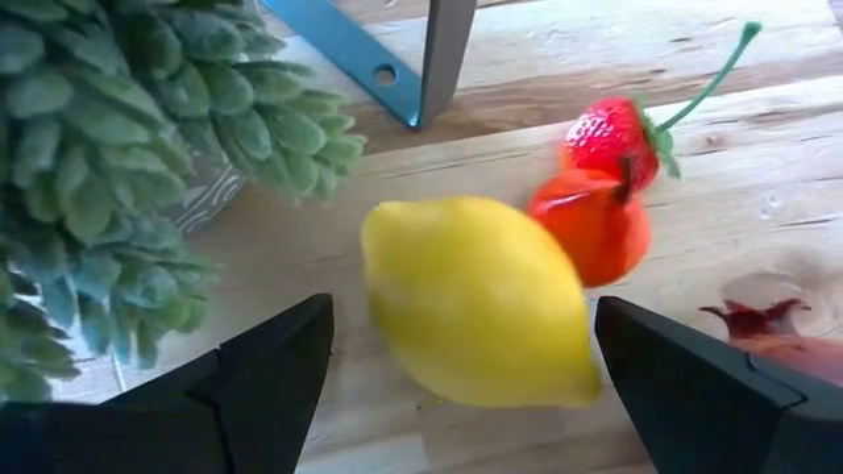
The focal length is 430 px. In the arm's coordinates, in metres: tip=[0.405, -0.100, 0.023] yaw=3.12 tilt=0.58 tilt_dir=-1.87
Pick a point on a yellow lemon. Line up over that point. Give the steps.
Yellow lemon: pixel (478, 307)
Where the gripper would land: (463, 315)
Gap right in the image ~ -0.002 m
Gap up in the image ~ 0.001 m
Image right, in the arm's axes = (cos(yaw), sin(yaw)) = (cos(3.12), sin(3.12)) = (-1.000, 0.022)
Image up, in the arm's axes = (-sin(yaw), cos(yaw)) = (-0.022, -1.000)
Move = gap right * image right + gap up * image up = -0.002 * (-1.000, 0.022) + 0.001 * (-0.022, -1.000) = (0.002, -0.001) m
New position = tip + move = (0.405, -0.100) + (0.002, -0.001) = (0.407, -0.101) m
Distance to move = sqrt(0.002**2 + (-0.001)**2) = 0.002 m
Lined up before the move (within 0.02 m)? 0.002 < 0.02, so yes
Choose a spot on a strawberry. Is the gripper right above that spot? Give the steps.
Strawberry: pixel (613, 132)
Where the gripper would land: (463, 315)
Gap right in the image ~ 0.044 m
Gap up in the image ~ 0.051 m
Image right, in the arm's axes = (cos(yaw), sin(yaw)) = (cos(3.12), sin(3.12)) = (-1.000, 0.022)
Image up, in the arm's axes = (-sin(yaw), cos(yaw)) = (-0.022, -1.000)
Move = gap right * image right + gap up * image up = 0.044 * (-1.000, 0.022) + 0.051 * (-0.022, -1.000) = (-0.045, -0.050) m
New position = tip + move = (0.405, -0.100) + (-0.045, -0.050) = (0.360, -0.150) m
Distance to move = sqrt((-0.045)**2 + (-0.050)**2) = 0.067 m
Lined up (within 0.02 m)? 0.067 >= 0.02, so no
